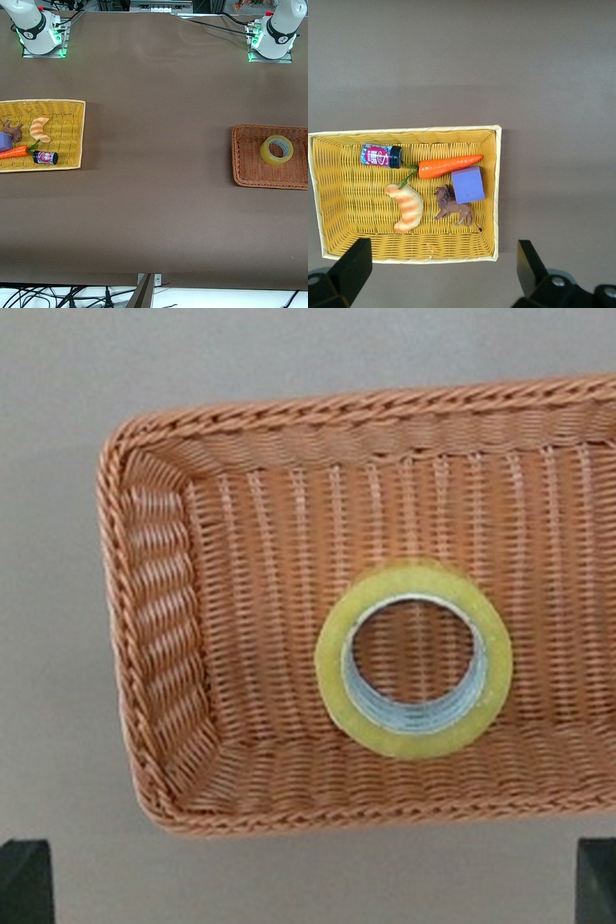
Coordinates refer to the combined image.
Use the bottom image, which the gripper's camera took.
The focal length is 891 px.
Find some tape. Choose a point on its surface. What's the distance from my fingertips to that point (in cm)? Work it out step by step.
Where the fingertips would meet: at (317, 859), depth ≈ 16.4 cm
Tape: at (417, 661), depth ≈ 55.0 cm
Ahead = object depth - fingertip depth = 55.0 - 16.4 = 38.6 cm
Right of the fingertips ≈ 3.8 cm
Down from the fingertips ≈ 2.3 cm
Total distance = sqrt(ahead^2 + right^2 + down^2) = sqrt(38.6^2 + 3.8^2 + 2.3^2) = 38.9 cm
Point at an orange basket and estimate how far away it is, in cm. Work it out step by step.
Location: (152, 652)
Edges: (403, 391), (434, 818)
Span in the image = sqrt((434 - 403)^2 + (818 - 391)^2) = 428 px
True span ≈ 24.1 cm
Depth = focal length * true span / span in the image = 891 * 24.1 / 428 = 50.2 cm
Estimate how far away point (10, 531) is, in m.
0.56
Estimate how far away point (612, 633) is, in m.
0.55
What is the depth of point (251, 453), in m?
0.51
